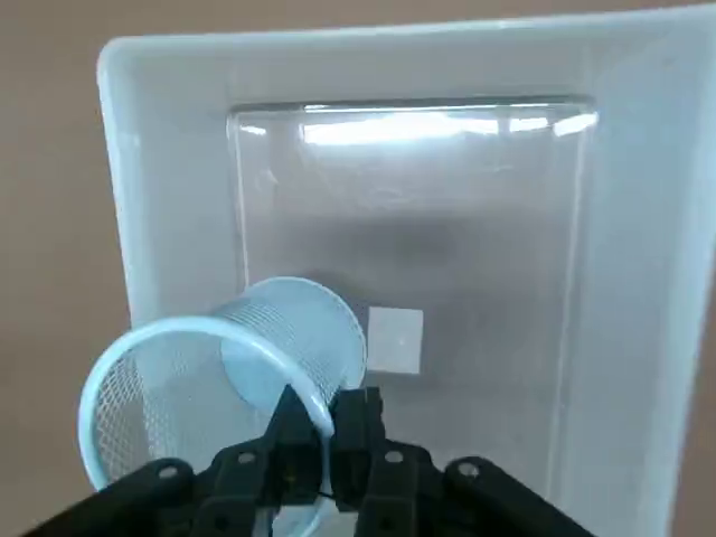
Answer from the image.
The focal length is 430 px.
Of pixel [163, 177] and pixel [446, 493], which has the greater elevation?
Pixel [446, 493] is higher.
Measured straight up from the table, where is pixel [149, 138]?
It's 77 mm up.
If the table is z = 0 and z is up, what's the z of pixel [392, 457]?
Its height is 183 mm.
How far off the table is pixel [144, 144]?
Its height is 81 mm.
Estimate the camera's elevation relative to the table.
The camera is at 274 mm.
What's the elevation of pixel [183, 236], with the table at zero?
Its height is 55 mm.
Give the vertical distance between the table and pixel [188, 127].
It's 44 mm up.
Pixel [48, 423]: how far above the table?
It's 0 mm up.
